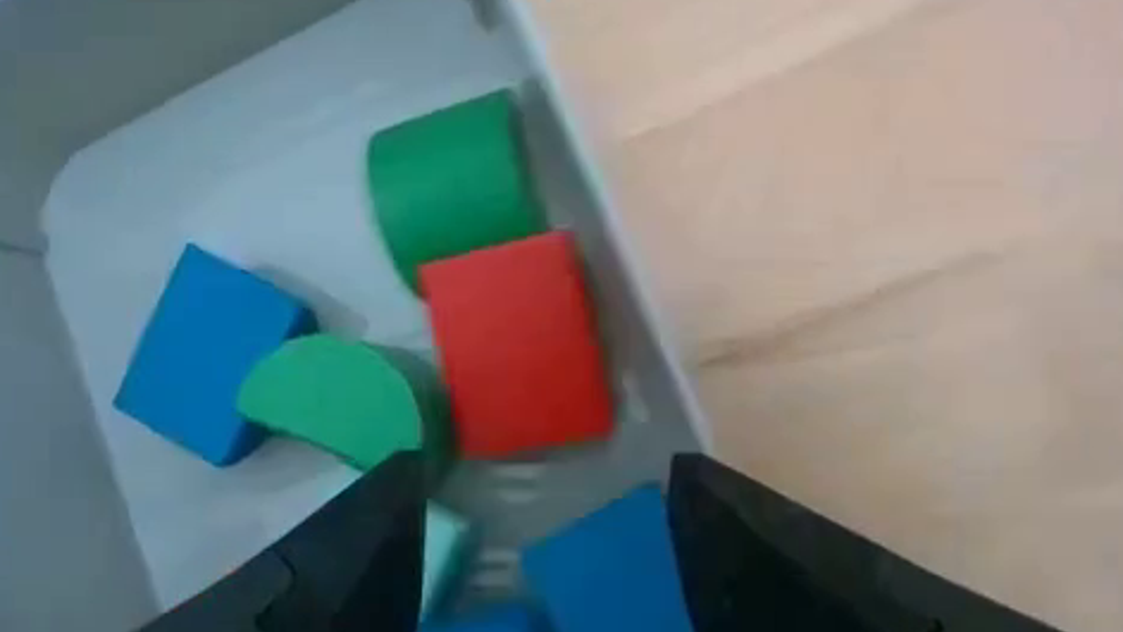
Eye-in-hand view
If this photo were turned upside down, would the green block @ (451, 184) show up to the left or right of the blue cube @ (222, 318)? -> left
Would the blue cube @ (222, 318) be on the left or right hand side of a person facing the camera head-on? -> right
